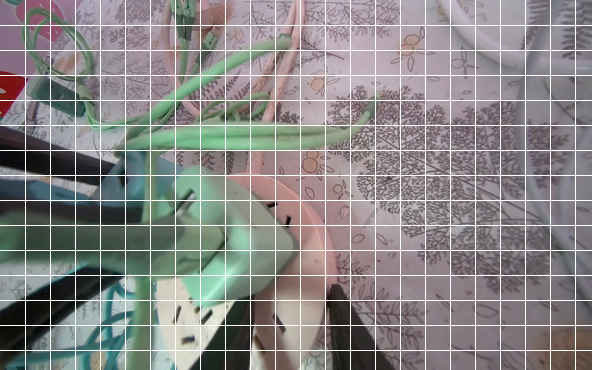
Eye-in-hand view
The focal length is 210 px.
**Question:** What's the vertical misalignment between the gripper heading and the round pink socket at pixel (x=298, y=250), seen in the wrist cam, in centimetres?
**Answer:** 1.8 cm up

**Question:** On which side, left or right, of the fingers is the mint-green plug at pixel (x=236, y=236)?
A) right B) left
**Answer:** B)

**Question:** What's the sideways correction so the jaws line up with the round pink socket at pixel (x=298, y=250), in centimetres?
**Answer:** 0.4 cm to the right

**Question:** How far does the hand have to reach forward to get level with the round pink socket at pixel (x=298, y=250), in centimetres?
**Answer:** 0.9 cm

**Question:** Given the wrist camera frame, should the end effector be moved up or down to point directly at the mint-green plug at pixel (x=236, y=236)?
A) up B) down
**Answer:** A)

